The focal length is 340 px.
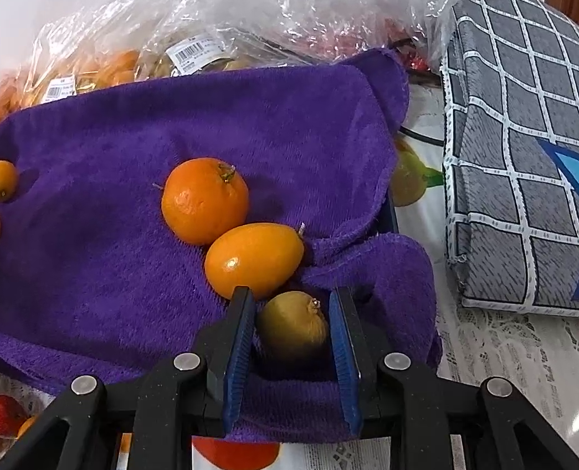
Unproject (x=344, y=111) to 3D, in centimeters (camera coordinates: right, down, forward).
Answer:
(3.4, -7.6, 20.0)

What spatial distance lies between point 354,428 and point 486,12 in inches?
11.89

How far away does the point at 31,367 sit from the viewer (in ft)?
0.340

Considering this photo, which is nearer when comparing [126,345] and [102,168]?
[126,345]

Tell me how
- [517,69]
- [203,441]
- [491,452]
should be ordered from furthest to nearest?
[517,69] → [203,441] → [491,452]

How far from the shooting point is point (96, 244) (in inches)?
6.92

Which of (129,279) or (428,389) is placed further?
(129,279)

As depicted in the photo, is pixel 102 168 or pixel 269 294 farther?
pixel 102 168

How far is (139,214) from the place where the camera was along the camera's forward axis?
0.609 feet

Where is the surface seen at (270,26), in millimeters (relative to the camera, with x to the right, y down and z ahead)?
(-16, -172, 244)

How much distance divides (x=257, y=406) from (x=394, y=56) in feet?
0.691

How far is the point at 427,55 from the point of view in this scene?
0.700 ft

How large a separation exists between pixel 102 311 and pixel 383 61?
0.228 m

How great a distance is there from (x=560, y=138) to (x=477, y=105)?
72mm

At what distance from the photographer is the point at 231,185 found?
152mm

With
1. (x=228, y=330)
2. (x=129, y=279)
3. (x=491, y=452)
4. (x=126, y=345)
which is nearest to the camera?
(x=491, y=452)

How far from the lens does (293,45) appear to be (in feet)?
0.804

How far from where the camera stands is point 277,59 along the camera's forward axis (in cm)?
24.1

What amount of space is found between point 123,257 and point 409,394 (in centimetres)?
15.6

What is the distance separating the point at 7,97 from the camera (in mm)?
291

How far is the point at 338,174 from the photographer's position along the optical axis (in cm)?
18.8

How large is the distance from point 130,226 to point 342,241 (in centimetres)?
12.0

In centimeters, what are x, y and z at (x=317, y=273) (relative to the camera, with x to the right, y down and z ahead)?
(1.2, 1.7, 14.5)
